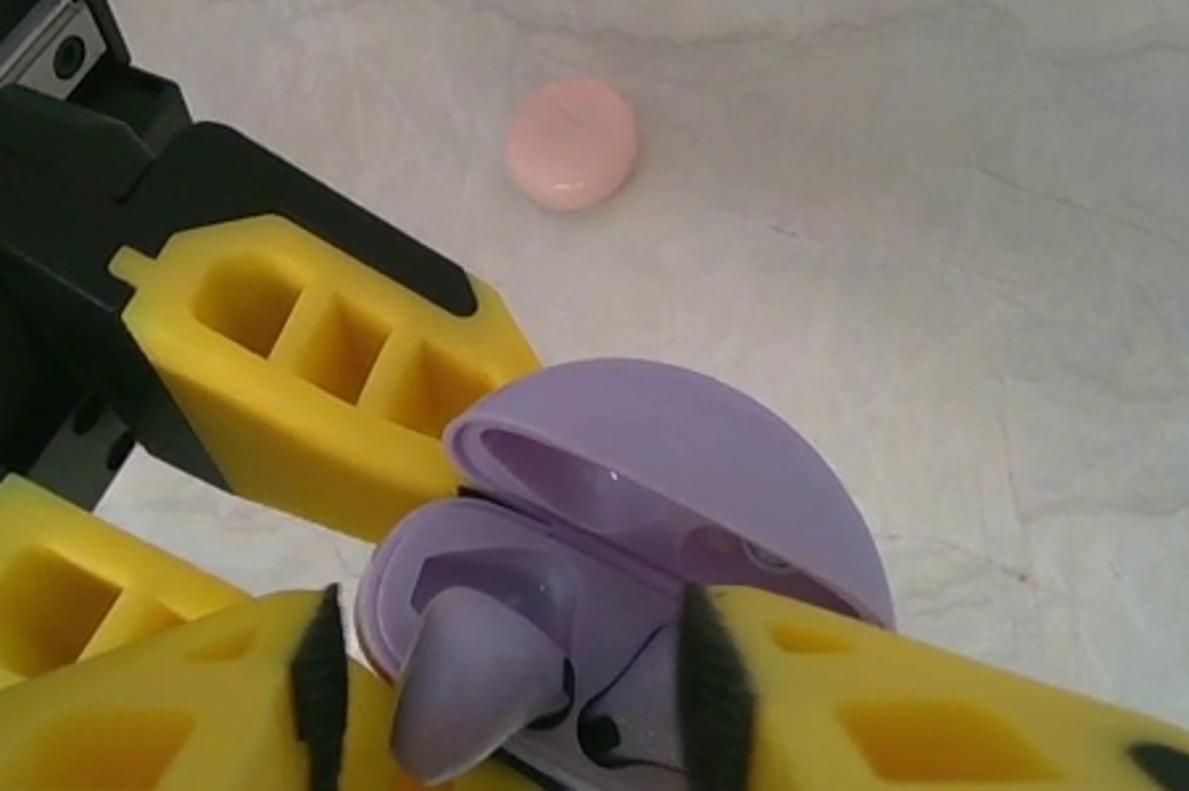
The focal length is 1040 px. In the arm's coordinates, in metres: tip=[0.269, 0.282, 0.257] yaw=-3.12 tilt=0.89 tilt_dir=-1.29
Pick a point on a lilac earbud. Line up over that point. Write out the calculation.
Lilac earbud: pixel (467, 642)
Where the gripper would land: (521, 643)
Error right in the image ≈ -0.004 m
Error up in the image ≈ 0.000 m
Image right, in the arm's axes = (cos(yaw), sin(yaw)) = (cos(-3.12), sin(-3.12)) = (-1.000, -0.022)
Image up, in the arm's axes = (-sin(yaw), cos(yaw)) = (0.022, -1.000)
Move = error right × image right + error up × image up = -0.004 × (-1.000, -0.022) + 0.000 × (0.022, -1.000) = (0.004, 0.000) m
New position = tip + move = (0.269, 0.282) + (0.004, 0.000) = (0.273, 0.282) m
Length of the move = √(0.004² + 0.000²) = 0.004 m
Lined up to begin with (within 0.02 m)? 0.004 < 0.02, so yes
